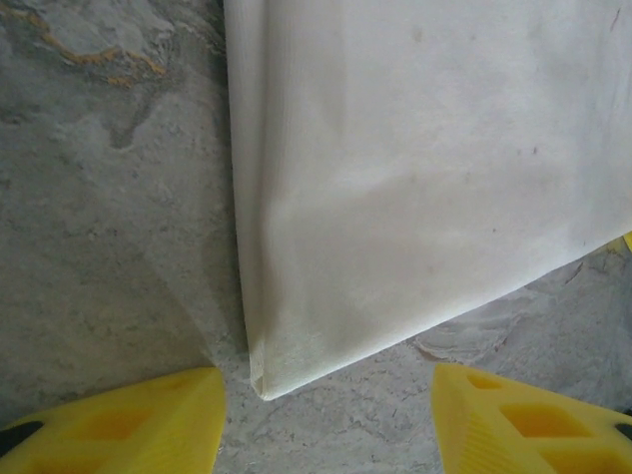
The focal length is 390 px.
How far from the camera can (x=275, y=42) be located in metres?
0.080

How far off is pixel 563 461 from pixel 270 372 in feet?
0.192

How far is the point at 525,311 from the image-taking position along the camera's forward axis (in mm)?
195

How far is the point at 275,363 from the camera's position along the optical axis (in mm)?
92

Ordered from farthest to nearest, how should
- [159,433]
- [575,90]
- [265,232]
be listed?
[575,90] > [265,232] > [159,433]

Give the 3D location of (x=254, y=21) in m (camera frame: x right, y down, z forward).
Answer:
(-0.012, -0.042, 0.075)

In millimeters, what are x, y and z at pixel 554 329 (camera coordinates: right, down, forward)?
(141, 55, 228)

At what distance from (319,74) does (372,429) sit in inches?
4.62

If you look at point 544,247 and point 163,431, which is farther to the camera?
point 544,247

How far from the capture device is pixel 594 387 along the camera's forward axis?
322mm

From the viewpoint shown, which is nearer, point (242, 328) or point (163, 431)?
point (163, 431)

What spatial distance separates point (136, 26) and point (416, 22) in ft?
0.233

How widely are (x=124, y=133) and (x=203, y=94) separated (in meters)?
0.016

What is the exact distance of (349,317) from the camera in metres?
0.103

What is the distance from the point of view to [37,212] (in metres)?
0.063

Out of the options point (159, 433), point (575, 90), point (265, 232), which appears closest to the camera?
point (159, 433)

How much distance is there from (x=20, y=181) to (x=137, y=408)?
44mm

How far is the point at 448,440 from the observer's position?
0.270ft

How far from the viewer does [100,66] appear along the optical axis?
64mm

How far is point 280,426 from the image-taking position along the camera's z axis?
108mm

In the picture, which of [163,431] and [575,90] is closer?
[163,431]

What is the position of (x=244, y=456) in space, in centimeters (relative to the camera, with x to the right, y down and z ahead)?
(-1.9, 5.8, 10.3)

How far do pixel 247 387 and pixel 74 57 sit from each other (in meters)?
0.078
